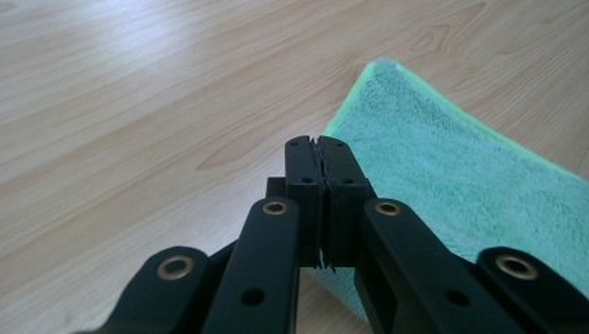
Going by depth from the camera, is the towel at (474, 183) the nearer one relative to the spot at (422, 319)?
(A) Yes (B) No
(B) No
